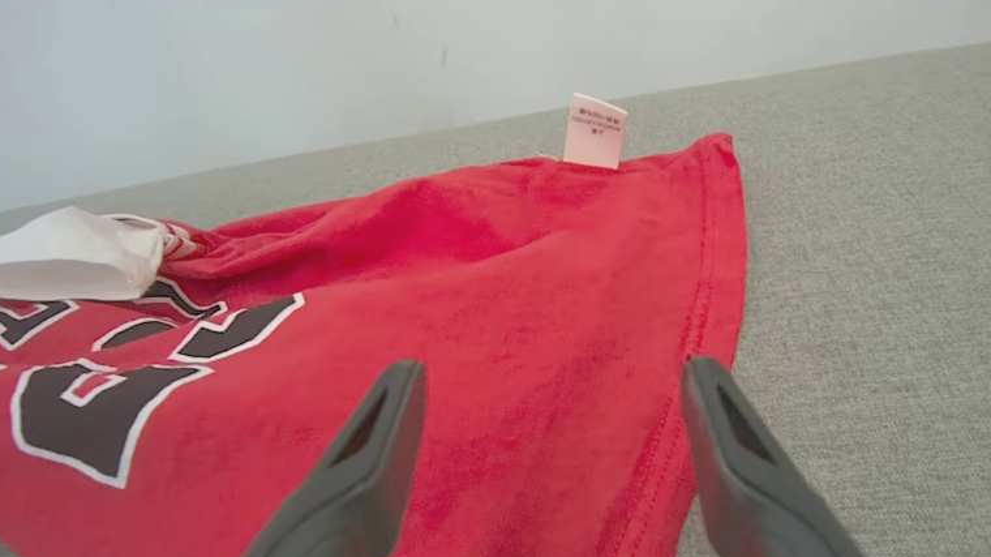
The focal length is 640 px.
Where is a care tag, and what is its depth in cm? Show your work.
Location: (593, 144)
Edges: (590, 165), (600, 101)
Span in pixels = √((600 − 590)² + (165 − 101)²) = 65 px
True span ≈ 2.9 cm
Distance = focal length × true span ÷ span in pixels = 640 × 2.9 ÷ 65 = 28.6 cm
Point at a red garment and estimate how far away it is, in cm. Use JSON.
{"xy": [541, 274], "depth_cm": 22.6}
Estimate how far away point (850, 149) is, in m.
0.306
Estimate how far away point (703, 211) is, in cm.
26.5
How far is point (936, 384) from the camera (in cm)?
19.6
